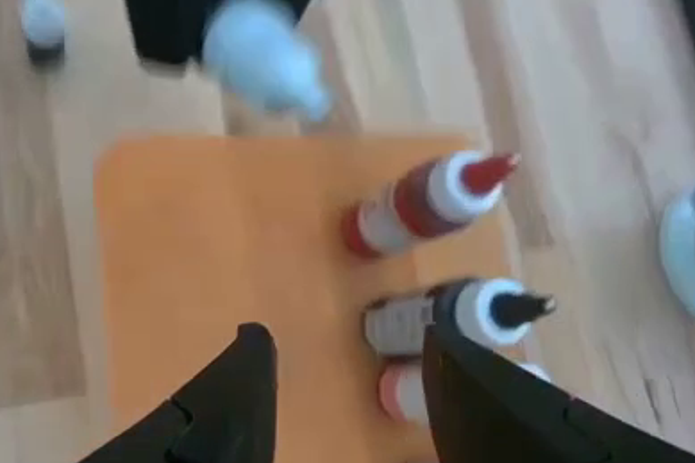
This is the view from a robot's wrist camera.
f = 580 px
Q: Tell me the width of the red-labelled bottle @ (445, 192) in the real world. Use a full sentence.
A: In reality, the red-labelled bottle @ (445, 192) is 3.2 centimeters wide.
Q: Camera distance of the red-labelled bottle @ (445, 192)? Use a full sentence.
A: The red-labelled bottle @ (445, 192) appears at a camera distance of 24.1 centimeters.
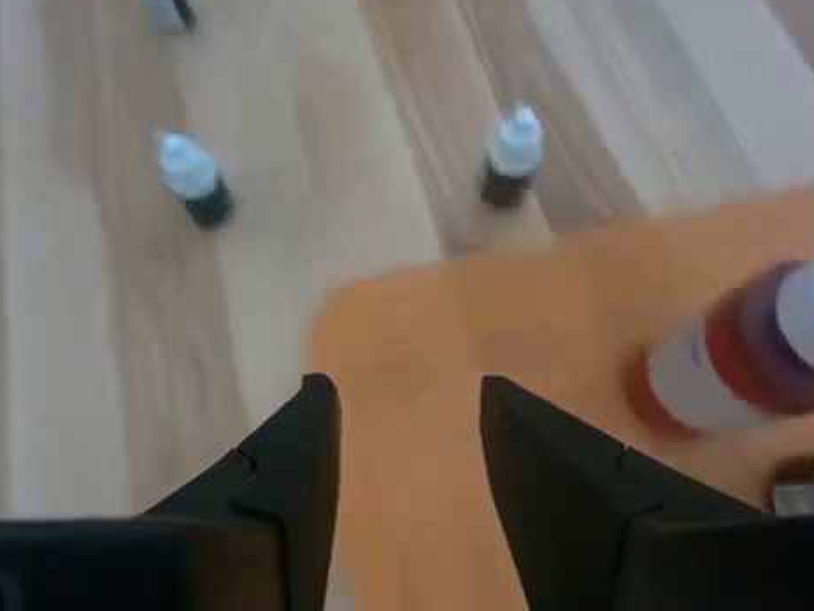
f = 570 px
Q: Tell me the width of the white cap @ (516, 143) in the real world. Use a full sentence.
A: In reality, the white cap @ (516, 143) is 1.8 centimeters wide.
Q: Camera distance of the red-capped food coloring bottle @ (800, 346)? Use a full sentence.
A: The red-capped food coloring bottle @ (800, 346) appears at a camera distance of 12.0 centimeters.
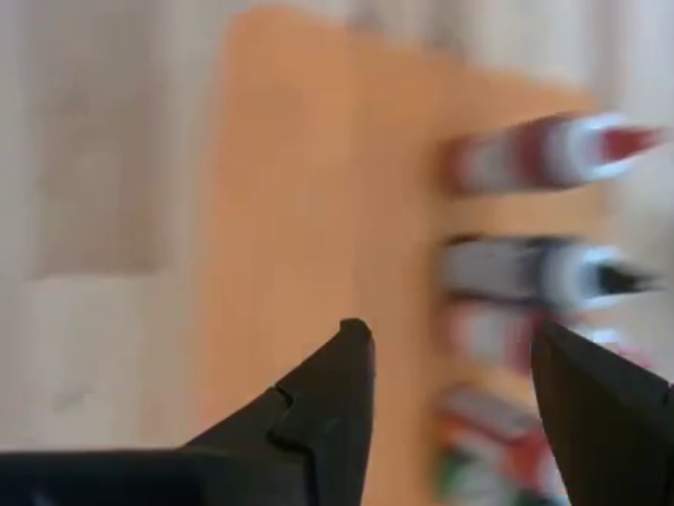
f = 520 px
Q: Camera distance of the red-labelled bottle @ (563, 151)? Use a full sentence.
A: The red-labelled bottle @ (563, 151) appears at a camera distance of 21.4 centimeters.
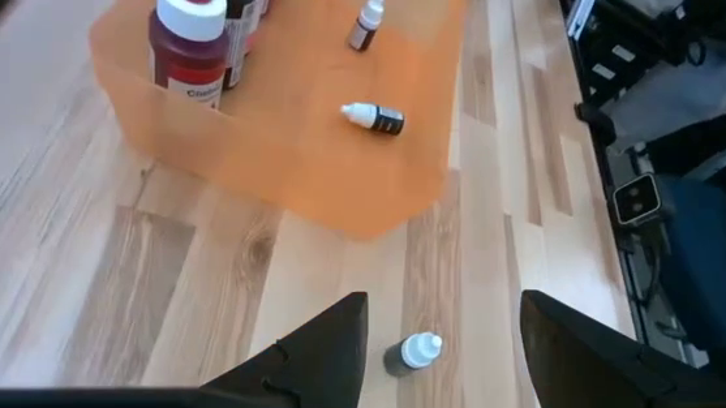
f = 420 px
Q: Camera distance of the white-capped bottle @ (411, 356)? Use a full sentence.
A: The white-capped bottle @ (411, 356) appears at a camera distance of 23.0 centimeters.
